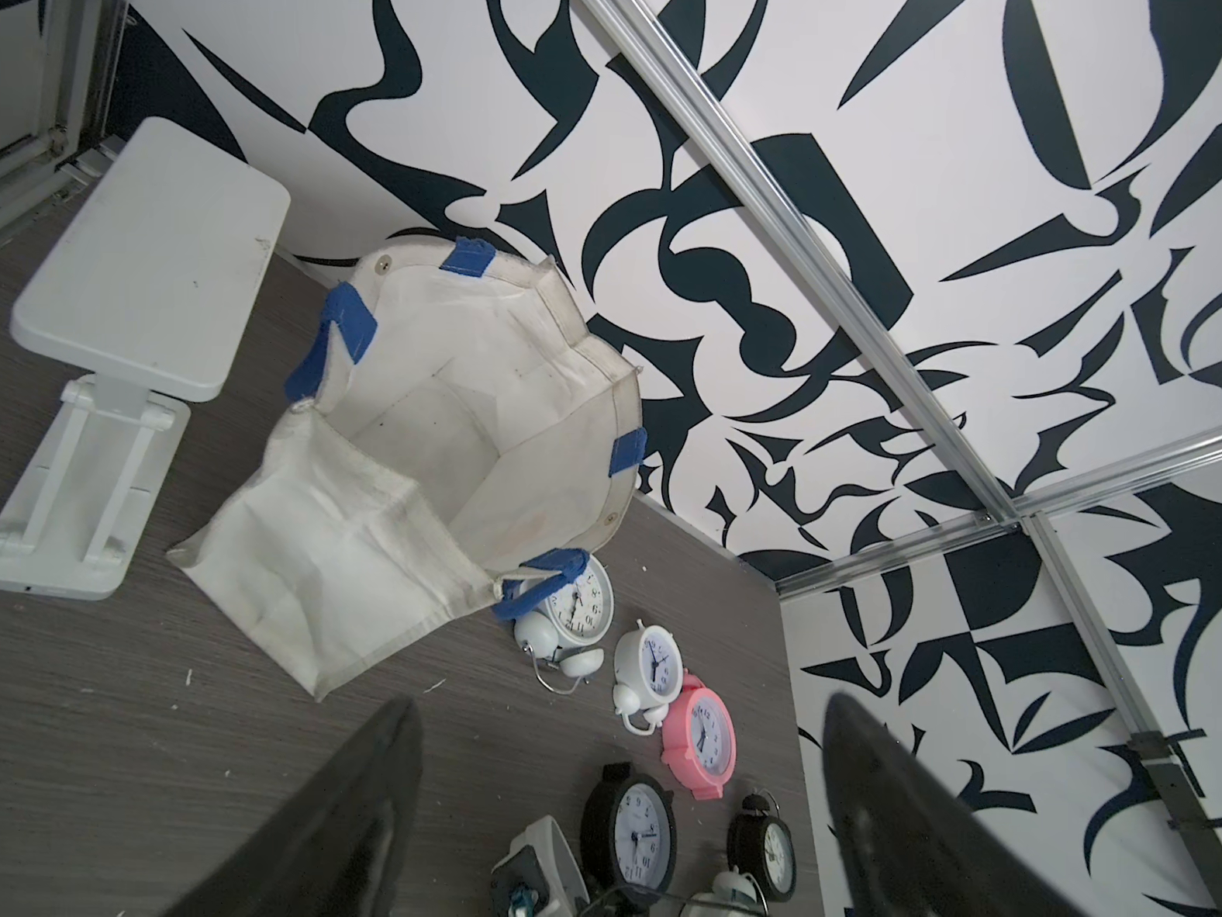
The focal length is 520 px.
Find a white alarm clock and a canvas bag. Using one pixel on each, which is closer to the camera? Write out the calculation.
White alarm clock: at (645, 659), depth ≈ 65.5 cm
Canvas bag: at (360, 559), depth ≈ 32.5 cm
Depths: 32.5 < 65.5
Closer to the camera: canvas bag
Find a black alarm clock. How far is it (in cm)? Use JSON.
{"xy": [629, 844], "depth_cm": 51.0}
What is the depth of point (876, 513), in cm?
90.2
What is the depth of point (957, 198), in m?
0.511
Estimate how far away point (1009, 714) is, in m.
0.750
